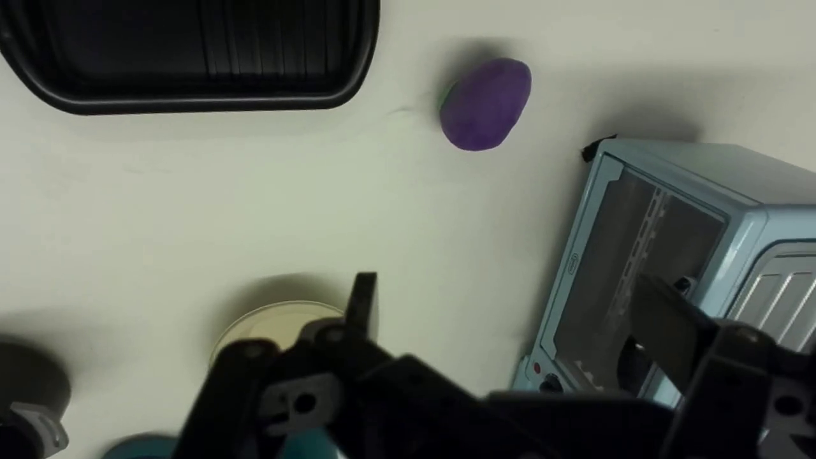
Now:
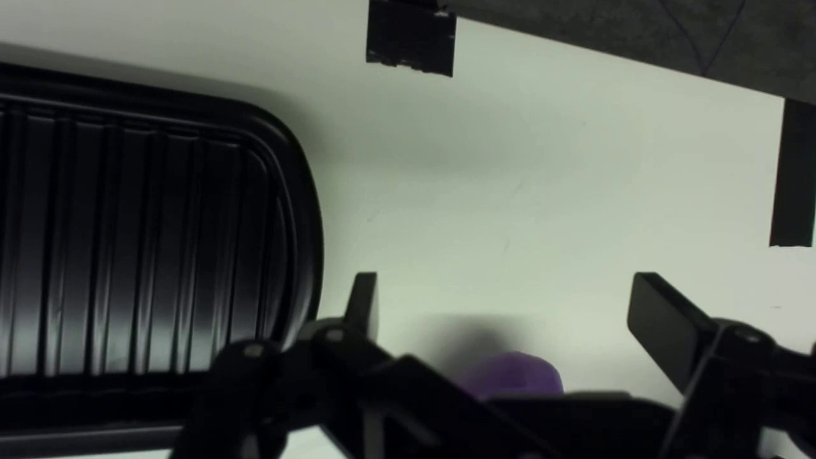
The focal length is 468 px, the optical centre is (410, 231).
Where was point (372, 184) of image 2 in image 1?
out of view
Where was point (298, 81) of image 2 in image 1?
out of view
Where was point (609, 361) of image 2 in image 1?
[574, 70]
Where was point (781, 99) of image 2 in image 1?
out of view
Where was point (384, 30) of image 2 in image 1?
out of view
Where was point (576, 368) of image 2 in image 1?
[549, 75]
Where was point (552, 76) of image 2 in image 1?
out of view
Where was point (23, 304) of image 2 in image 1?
[215, 29]
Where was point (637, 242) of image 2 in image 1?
out of view
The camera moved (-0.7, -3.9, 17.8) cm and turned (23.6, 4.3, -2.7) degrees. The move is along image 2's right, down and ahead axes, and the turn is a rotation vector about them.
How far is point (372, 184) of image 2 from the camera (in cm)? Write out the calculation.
Same point in image 1: out of view, so can't triangulate
Estimated depth ≈ 24.8 cm
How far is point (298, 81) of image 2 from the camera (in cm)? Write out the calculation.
Same point in image 1: out of view, so can't triangulate
Estimated depth ≈ 22.9 cm
